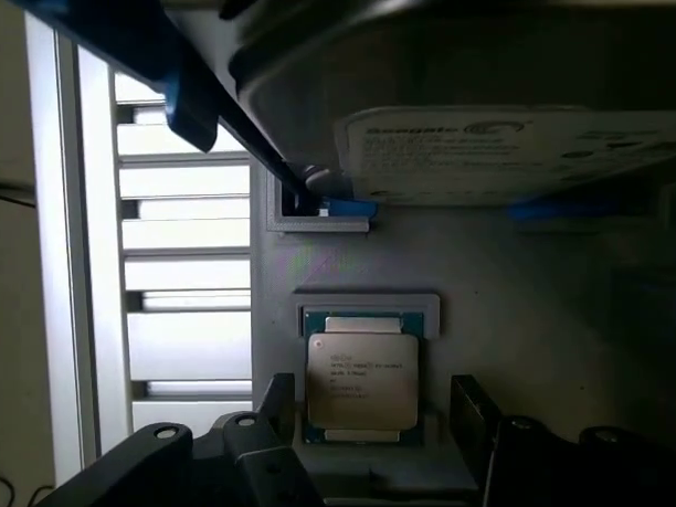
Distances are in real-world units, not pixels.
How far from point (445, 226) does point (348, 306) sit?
5.0 cm

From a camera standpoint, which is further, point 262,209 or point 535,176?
point 262,209

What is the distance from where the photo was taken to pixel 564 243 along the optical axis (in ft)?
0.561

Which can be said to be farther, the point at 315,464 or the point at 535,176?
the point at 315,464

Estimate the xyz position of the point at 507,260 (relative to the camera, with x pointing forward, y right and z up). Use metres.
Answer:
(0.173, 0.067, -0.003)

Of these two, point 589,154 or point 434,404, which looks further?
point 434,404

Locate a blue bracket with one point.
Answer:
(344, 209)

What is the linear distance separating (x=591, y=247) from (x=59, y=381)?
0.230 meters

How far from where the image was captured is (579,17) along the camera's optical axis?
3.3cm

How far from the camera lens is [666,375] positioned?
0.171 m

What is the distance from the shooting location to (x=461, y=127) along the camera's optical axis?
61 mm

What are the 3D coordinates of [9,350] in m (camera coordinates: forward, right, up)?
(1.061, -0.814, -0.241)

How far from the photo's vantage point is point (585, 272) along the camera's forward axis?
171 millimetres

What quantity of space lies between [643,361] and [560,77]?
0.173m

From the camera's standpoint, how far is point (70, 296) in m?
0.186

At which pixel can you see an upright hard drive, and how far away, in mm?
(517, 152), 76 mm

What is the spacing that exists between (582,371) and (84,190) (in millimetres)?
221

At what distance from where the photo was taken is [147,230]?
0.608 feet

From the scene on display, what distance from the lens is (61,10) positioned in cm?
3.2

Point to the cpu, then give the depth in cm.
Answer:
(362, 380), 16.3 cm
